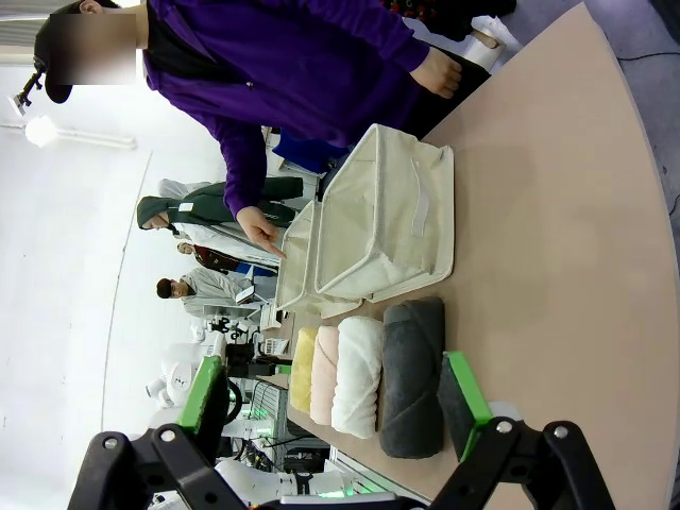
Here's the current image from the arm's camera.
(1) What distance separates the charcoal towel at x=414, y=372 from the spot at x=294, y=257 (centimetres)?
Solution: 61.6 centimetres
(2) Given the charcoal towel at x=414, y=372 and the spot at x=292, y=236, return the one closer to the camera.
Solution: the charcoal towel at x=414, y=372
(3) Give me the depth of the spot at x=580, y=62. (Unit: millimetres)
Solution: 345 millimetres
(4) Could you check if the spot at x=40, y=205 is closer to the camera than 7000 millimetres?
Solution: yep
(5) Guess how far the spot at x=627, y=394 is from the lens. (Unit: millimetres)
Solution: 251 millimetres
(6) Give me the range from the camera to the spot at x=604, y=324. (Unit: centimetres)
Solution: 29.2 centimetres
